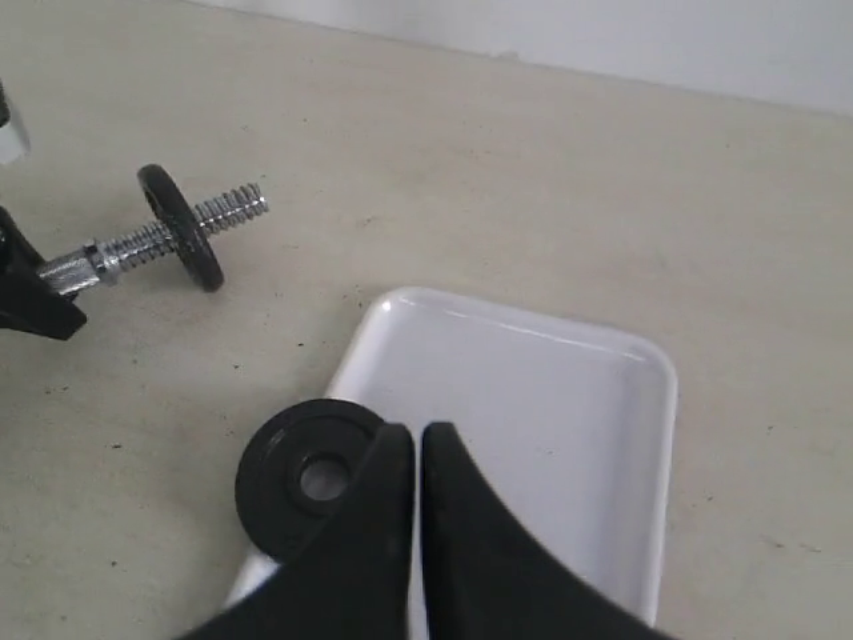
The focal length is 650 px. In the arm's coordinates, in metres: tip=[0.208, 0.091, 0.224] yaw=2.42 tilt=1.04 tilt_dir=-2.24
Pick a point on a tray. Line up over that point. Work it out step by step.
Tray: at (535, 414)
Where the gripper would land: below the picture
Gap right in the picture ≈ 0.052 m
Gap up in the picture ≈ 0.141 m
Picture right, in the arm's axes = (cos(yaw), sin(yaw)) = (cos(2.42), sin(2.42)) = (-0.751, 0.661)
Picture up, in the arm's axes = (-sin(yaw), cos(yaw)) = (-0.661, -0.751)
Move = gap right * picture right + gap up * picture up = 0.052 * (-0.751, 0.661) + 0.141 * (-0.661, -0.751) = (-0.132, -0.072) m
Target = tip + move = (0.208, 0.091) + (-0.132, -0.072) = (0.076, 0.019) m
Distance to move = sqrt((-0.132)^2 + (-0.072)^2) = 0.150 m
Lined up to begin with (within 0.02 m)? 0.150 >= 0.02, so no
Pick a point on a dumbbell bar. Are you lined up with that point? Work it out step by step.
Dumbbell bar: at (236, 208)
Where the gripper would land: below the picture
Gap right in the picture ≈ -0.134 m
Gap up in the picture ≈ 0.260 m
Picture right, in the arm's axes = (cos(yaw), sin(yaw)) = (cos(2.42), sin(2.42)) = (-0.751, 0.661)
Picture up, in the arm's axes = (-sin(yaw), cos(yaw)) = (-0.661, -0.751)
Move = gap right * picture right + gap up * picture up = -0.134 * (-0.751, 0.661) + 0.260 * (-0.661, -0.751) = (-0.071, -0.284) m
Target = tip + move = (0.208, 0.091) + (-0.071, -0.284) = (0.137, -0.193) m
Distance to move = sqrt((-0.071)^2 + (-0.284)^2) = 0.293 m
Lined up (within 0.02 m)? 0.293 >= 0.02, so no
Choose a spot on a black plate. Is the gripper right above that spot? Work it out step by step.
Black plate: at (275, 488)
Where the gripper would land: below the picture
Gap right in the picture ≈ -0.090 m
Gap up in the picture ≈ 0.085 m
Picture right, in the arm's axes = (cos(yaw), sin(yaw)) = (cos(2.42), sin(2.42)) = (-0.751, 0.661)
Picture up, in the arm's axes = (-sin(yaw), cos(yaw)) = (-0.661, -0.751)
Move = gap right * picture right + gap up * picture up = -0.090 * (-0.751, 0.661) + 0.085 * (-0.661, -0.751) = (0.011, -0.123) m
Target = tip + move = (0.208, 0.091) + (0.011, -0.123) = (0.219, -0.032) m
Distance to move = sqrt(0.011^2 + (-0.123)^2) = 0.123 m
Lined up (within 0.02 m)? 0.123 >= 0.02, so no
